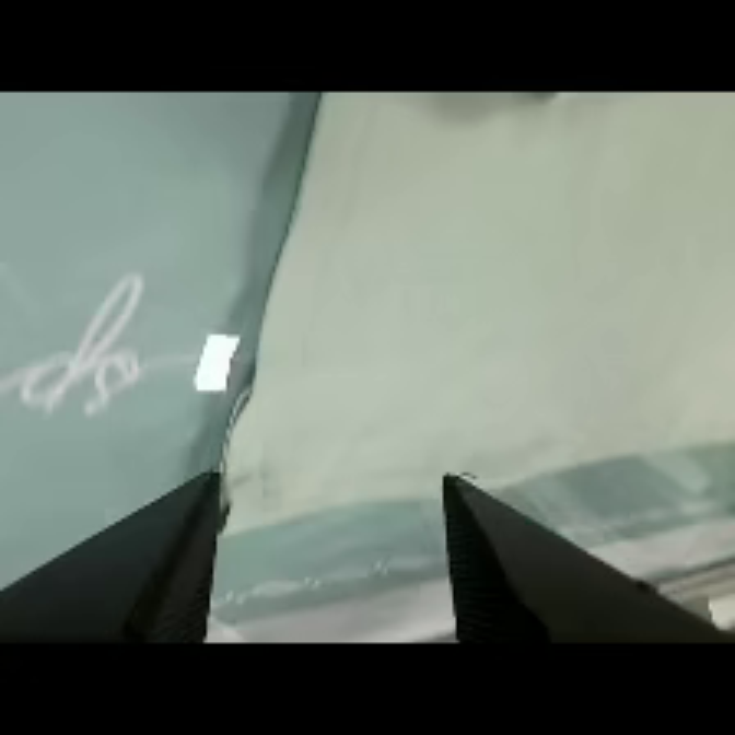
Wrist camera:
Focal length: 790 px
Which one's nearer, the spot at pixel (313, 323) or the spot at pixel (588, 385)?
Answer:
spot at pixel (313, 323)
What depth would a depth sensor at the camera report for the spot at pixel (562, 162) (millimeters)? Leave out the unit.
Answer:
254
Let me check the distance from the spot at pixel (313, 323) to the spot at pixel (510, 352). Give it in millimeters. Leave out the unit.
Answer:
90
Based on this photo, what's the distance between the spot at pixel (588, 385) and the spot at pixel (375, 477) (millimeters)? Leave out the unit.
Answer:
104
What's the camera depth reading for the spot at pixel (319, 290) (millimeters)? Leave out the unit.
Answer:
235
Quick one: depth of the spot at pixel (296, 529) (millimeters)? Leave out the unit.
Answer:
294
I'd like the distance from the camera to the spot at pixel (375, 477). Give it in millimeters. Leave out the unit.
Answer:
298
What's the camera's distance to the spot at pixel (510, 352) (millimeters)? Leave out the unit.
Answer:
295
